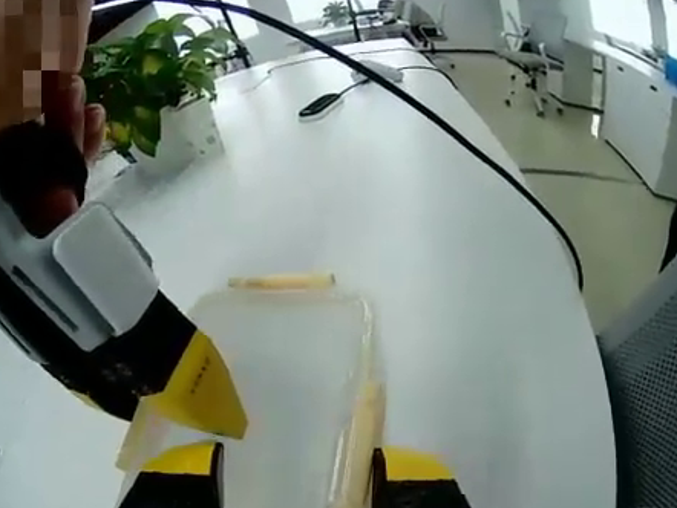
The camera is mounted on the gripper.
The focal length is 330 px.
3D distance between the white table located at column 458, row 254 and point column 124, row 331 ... 9.8 inches.
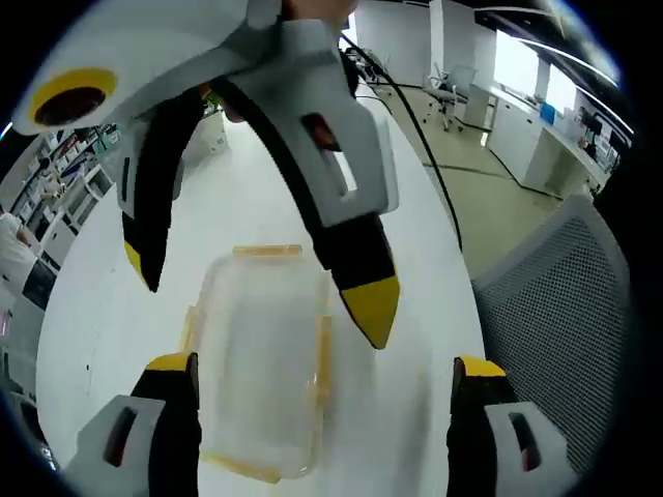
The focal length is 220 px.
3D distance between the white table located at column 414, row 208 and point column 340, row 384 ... 9.9 inches.
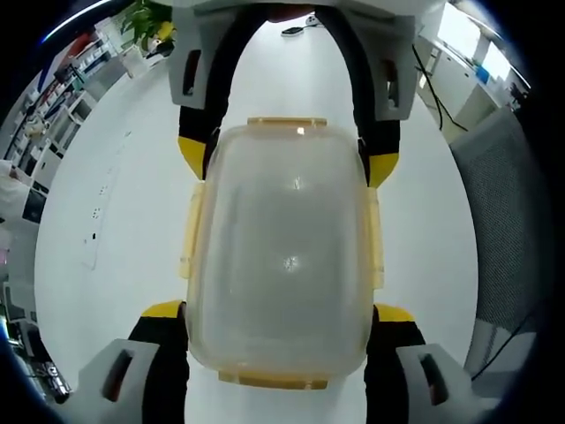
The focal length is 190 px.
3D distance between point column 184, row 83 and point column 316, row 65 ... 13.7 inches.
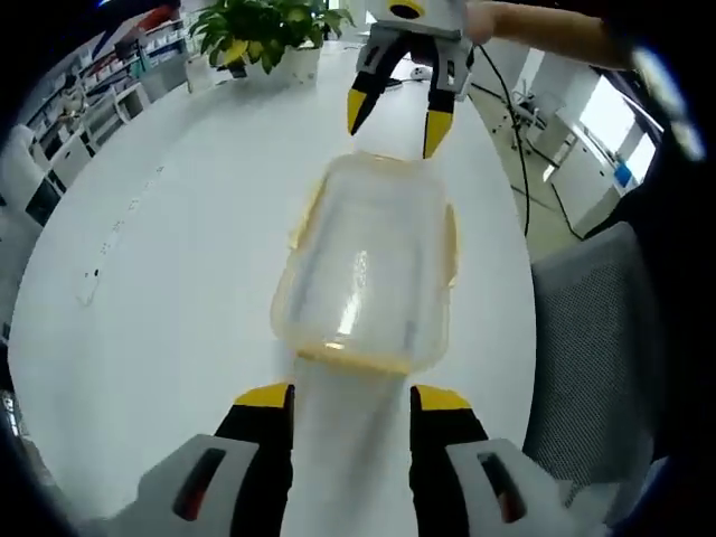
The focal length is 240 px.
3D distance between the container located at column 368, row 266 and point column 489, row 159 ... 14.5 inches.
